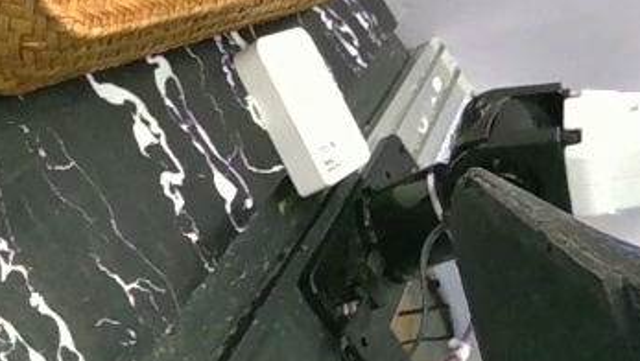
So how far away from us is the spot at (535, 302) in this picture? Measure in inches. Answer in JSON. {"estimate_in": 4.6}
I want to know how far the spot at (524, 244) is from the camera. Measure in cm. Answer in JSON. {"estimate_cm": 12.1}
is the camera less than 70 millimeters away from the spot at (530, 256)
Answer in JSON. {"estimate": false}
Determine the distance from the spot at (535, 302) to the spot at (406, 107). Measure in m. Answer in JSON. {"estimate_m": 0.573}
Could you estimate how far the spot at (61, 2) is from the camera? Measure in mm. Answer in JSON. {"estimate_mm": 399}
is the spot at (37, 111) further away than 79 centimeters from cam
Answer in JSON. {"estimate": false}
